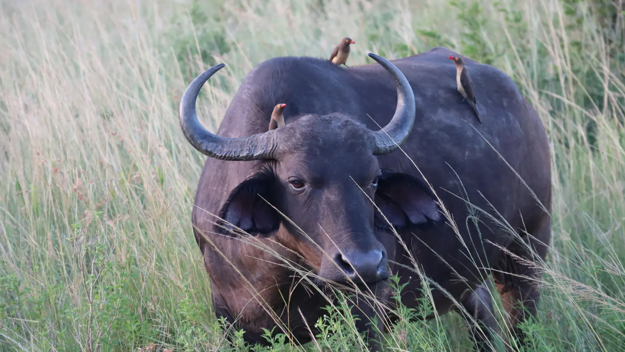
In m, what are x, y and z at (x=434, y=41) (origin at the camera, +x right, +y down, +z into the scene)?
(1.56, -1.72, 16.55)

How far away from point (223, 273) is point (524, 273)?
3552 mm

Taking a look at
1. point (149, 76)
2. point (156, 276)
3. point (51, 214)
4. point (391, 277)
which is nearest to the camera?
point (391, 277)

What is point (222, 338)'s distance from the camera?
280 inches

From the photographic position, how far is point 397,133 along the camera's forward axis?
23.6 feet

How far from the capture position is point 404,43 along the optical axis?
1709cm

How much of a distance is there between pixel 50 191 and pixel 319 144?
3.65 meters

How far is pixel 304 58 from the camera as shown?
8492 mm

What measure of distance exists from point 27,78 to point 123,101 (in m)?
1.38

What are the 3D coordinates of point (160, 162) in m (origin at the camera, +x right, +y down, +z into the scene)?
(-1.38, -0.12, 11.73)

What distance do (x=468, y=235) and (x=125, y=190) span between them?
11.6ft

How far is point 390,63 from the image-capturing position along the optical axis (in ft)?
24.2

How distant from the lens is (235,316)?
7.68m

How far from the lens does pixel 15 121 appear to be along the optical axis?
1322cm

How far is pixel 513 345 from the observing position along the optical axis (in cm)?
977

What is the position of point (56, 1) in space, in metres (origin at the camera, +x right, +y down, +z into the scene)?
(-5.16, -3.51, 25.94)

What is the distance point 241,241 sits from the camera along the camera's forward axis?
7277 millimetres

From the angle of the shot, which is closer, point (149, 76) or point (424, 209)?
point (424, 209)

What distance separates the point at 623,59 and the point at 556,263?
7.09m

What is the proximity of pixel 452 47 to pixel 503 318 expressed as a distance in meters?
10.6

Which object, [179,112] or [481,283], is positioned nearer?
[179,112]

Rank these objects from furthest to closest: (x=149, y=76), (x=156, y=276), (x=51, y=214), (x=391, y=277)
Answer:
(x=149, y=76) → (x=51, y=214) → (x=156, y=276) → (x=391, y=277)
